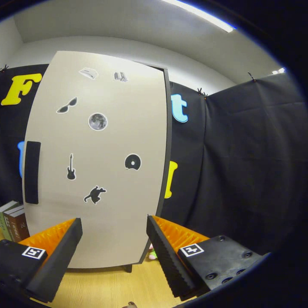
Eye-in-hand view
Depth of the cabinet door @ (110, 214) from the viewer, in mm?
291 millimeters
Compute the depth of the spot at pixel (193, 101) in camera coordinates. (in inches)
43 inches
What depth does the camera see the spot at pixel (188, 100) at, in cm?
106 centimeters
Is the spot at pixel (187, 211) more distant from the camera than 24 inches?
Yes
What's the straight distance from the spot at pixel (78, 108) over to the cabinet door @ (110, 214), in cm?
29 centimeters
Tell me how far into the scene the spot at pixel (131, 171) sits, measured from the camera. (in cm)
32 centimeters
